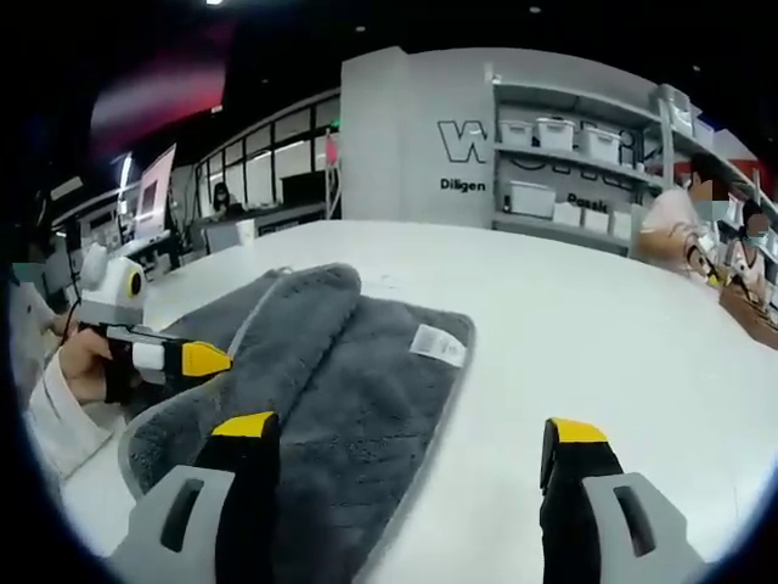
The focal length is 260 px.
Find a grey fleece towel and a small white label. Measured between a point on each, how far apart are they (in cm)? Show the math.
Grey fleece towel: at (325, 359), depth ≈ 22.6 cm
Small white label: at (435, 343), depth ≈ 23.9 cm
Gap across the image ≈ 10.3 cm
Depth gap = 23.9 − 22.6 = 1.3 cm
Total distance = √(gap across the image² + depth gap²) = √(10.3² + 1.3²) = 10.4 cm
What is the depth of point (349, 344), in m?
0.246
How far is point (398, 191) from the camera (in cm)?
254.8
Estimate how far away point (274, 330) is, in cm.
24.3
